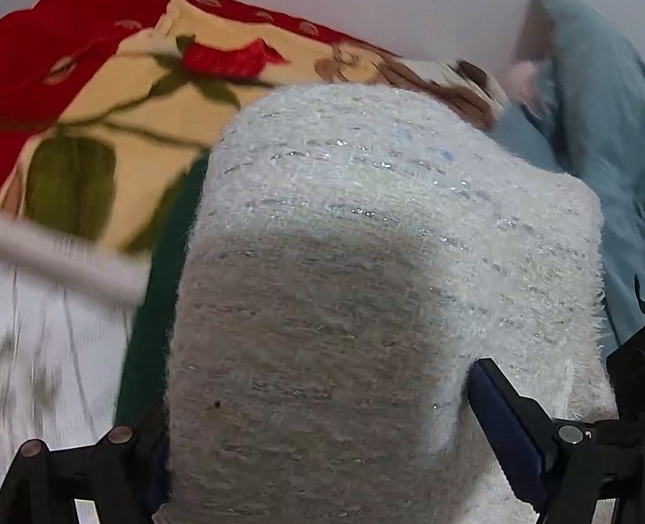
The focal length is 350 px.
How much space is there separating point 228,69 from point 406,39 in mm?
414

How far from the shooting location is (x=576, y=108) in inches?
19.54

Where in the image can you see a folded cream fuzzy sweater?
(370, 288)

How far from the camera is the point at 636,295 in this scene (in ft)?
1.399

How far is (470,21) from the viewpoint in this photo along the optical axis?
58.0 centimetres

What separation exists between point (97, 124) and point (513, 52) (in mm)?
827

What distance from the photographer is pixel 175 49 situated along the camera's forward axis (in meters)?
0.453

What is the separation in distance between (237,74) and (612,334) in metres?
0.773

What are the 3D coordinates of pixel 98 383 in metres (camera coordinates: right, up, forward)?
(-0.184, -0.097, 0.231)

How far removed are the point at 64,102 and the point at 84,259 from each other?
0.807 ft

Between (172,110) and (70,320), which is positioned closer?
(70,320)

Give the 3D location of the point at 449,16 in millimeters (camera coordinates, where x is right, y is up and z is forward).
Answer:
(262, 526, 581)

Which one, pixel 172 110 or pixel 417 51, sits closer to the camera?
pixel 172 110

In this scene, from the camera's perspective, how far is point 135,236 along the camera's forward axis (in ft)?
1.014

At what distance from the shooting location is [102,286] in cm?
27.0

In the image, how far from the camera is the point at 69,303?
0.253 meters

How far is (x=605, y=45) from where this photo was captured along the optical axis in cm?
43.8

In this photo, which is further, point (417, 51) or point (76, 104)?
point (417, 51)
